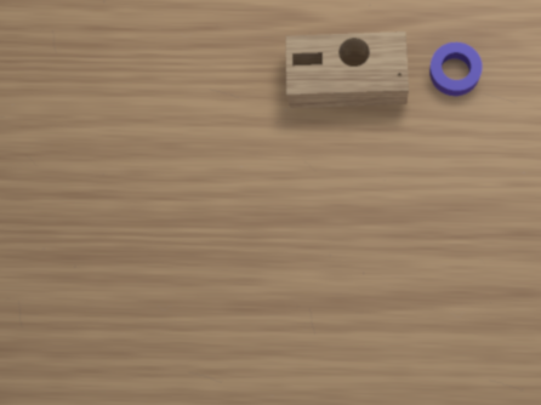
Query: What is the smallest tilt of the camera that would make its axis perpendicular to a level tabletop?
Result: 14°.
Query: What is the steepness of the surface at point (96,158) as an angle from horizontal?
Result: 0°.
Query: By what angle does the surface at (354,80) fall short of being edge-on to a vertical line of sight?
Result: 90°.
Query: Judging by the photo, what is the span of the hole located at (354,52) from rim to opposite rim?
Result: 0.03 m.
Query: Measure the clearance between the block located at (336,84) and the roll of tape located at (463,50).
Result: 0.03 m.
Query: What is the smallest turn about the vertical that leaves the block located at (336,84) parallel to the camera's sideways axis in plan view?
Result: 1°.
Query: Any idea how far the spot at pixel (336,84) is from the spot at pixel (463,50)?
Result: 0.15 m.
